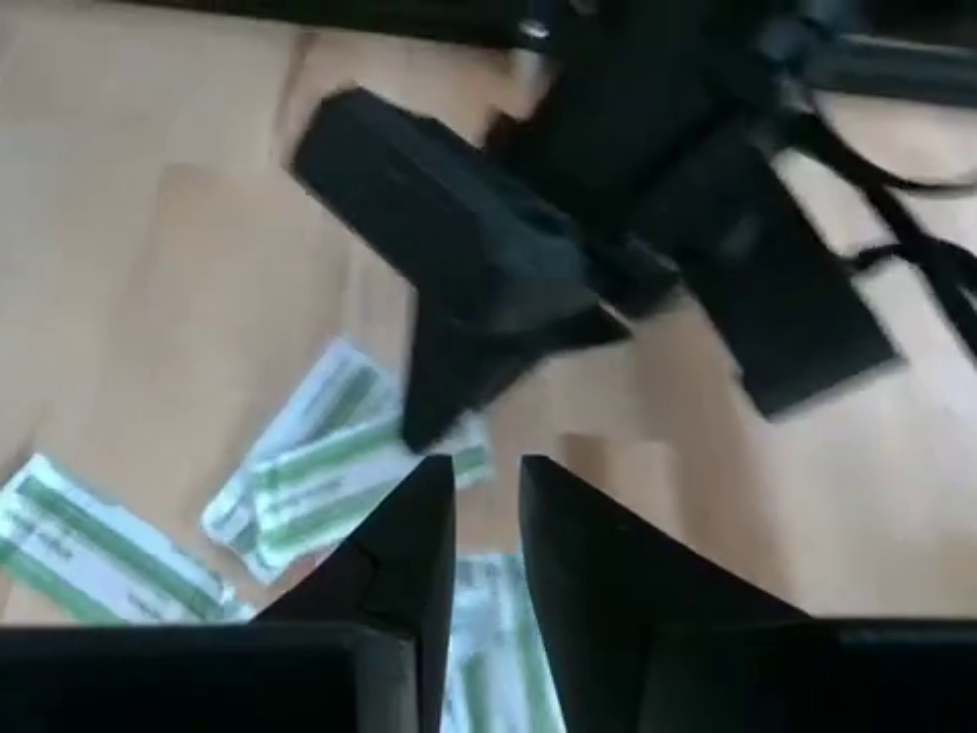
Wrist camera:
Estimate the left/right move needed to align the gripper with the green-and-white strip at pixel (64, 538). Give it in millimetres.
Left 131 millimetres
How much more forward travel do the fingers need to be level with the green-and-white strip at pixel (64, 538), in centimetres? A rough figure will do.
8 centimetres
